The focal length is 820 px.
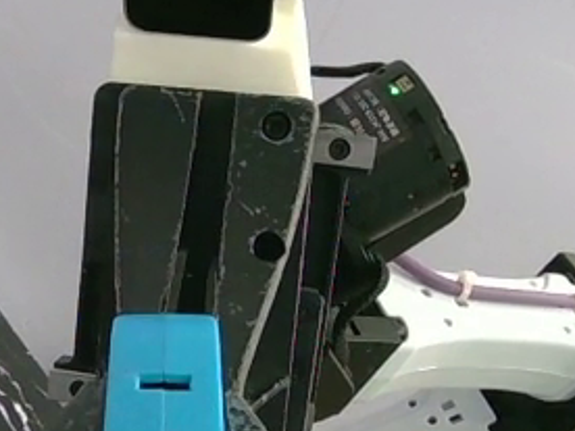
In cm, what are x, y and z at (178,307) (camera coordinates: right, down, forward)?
(-3.0, 2.5, 22.1)

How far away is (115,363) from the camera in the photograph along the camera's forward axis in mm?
118

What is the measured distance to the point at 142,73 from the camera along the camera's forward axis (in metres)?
0.232

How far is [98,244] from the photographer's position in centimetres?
20.4

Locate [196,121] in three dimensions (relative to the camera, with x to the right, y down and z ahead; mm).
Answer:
(-24, -24, 213)

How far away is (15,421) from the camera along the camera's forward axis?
2.184 ft

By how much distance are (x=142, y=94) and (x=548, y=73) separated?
0.657 metres

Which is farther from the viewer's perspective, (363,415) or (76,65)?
(76,65)

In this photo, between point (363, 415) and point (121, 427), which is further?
point (363, 415)

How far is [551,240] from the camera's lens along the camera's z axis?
0.828 m

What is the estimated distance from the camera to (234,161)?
210 millimetres

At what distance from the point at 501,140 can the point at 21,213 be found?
0.468 m

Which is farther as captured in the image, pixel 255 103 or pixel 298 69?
pixel 298 69

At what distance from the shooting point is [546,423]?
50.6 centimetres

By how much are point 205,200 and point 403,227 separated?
0.419ft

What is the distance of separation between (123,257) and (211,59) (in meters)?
0.070

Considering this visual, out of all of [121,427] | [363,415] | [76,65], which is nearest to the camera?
[121,427]

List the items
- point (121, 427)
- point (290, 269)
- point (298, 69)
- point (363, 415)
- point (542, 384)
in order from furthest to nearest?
1. point (363, 415)
2. point (542, 384)
3. point (298, 69)
4. point (290, 269)
5. point (121, 427)

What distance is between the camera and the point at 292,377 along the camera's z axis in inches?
8.64

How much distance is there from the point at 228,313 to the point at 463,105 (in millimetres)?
652

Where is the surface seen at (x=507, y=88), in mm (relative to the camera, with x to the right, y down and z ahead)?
(200, -116, 802)

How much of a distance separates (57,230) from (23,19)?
0.203 m

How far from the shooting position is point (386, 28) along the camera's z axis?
0.787m
